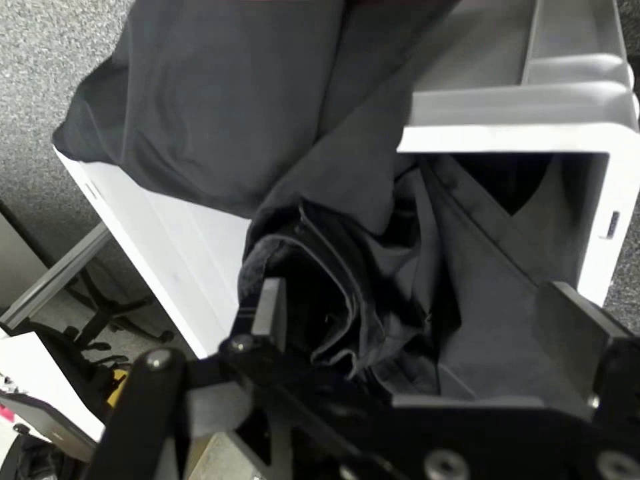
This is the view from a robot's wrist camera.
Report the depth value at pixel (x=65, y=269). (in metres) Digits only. 1.069
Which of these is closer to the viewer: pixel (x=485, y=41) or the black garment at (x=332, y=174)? black garment at (x=332, y=174)
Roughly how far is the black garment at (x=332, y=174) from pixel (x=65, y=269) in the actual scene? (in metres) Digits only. 1.025
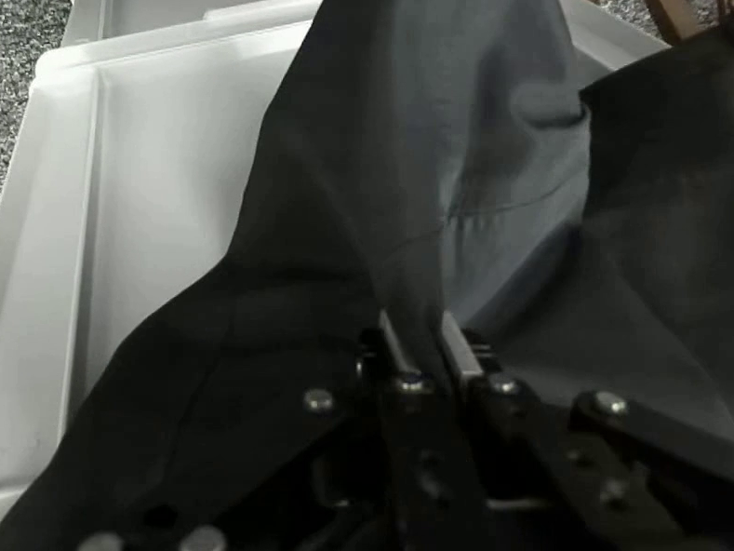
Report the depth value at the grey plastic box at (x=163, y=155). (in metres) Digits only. 0.353
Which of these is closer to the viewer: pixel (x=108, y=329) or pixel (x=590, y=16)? pixel (x=108, y=329)
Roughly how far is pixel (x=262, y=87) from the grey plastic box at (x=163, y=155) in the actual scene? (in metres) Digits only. 0.097
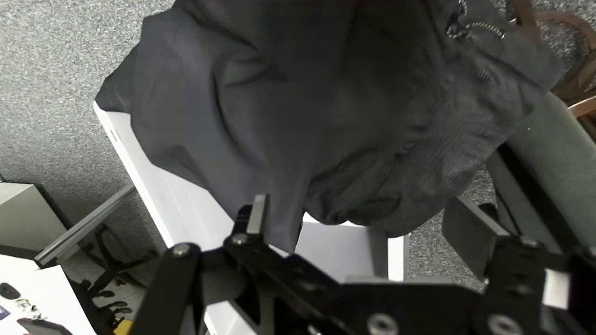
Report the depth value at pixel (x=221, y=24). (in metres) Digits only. 0.342
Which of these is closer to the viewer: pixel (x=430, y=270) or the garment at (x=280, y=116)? garment at (x=280, y=116)
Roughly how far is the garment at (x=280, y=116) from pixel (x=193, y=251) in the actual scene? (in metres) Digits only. 0.217
